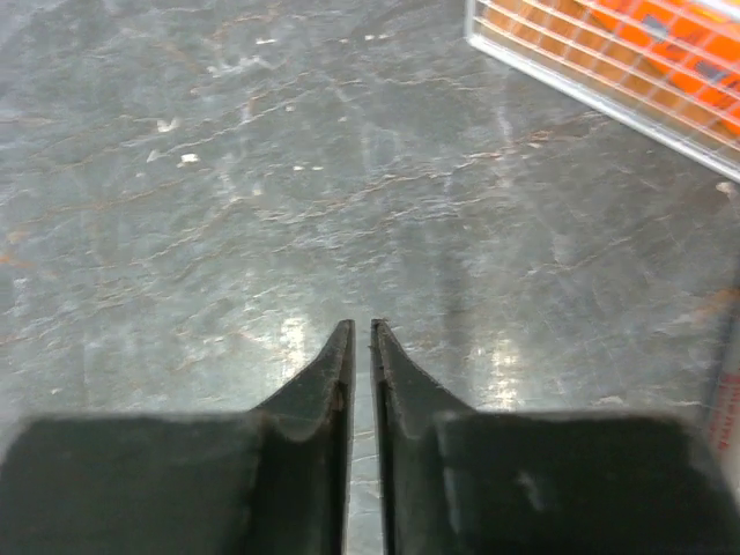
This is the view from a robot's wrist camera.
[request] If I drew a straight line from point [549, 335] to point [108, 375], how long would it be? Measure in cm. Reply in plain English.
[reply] Estimated: 23.8 cm.
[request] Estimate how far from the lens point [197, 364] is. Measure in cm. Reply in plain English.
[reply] Approximately 24.4 cm.
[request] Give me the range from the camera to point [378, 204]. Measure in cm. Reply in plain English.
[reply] The camera is 23.0 cm from point [378, 204].
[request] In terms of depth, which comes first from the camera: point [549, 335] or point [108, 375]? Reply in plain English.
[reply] The closer one is point [549, 335].
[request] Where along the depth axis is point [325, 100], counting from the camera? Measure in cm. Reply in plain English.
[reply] I'd say 23.7 cm.
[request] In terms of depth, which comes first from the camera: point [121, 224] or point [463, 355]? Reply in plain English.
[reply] Point [463, 355] is the nearer one.
